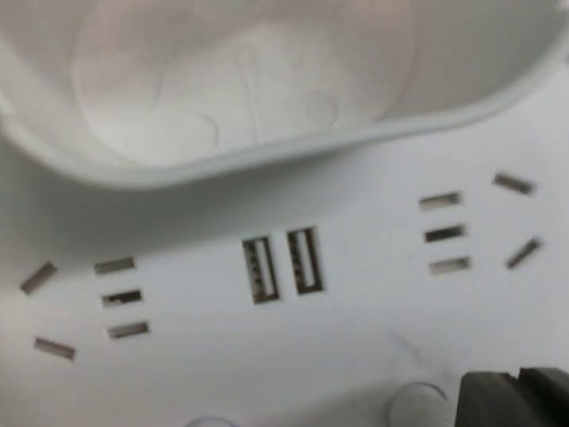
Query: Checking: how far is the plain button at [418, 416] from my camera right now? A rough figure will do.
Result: 0.14m
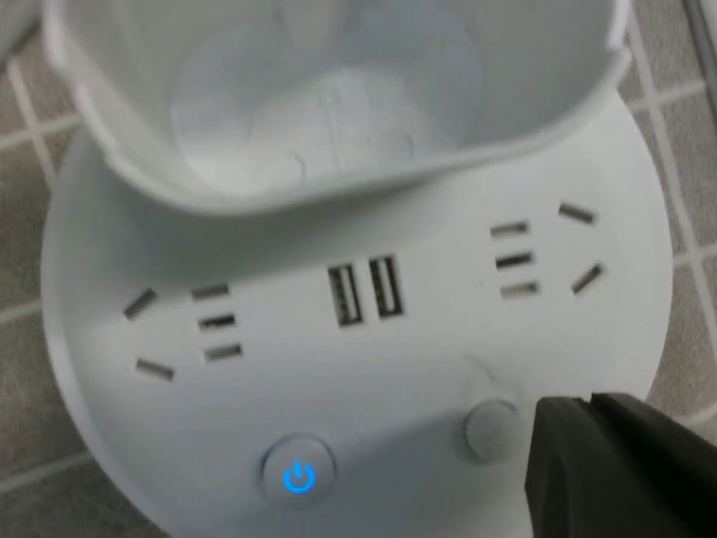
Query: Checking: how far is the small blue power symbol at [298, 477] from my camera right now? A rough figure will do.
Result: 0.14m
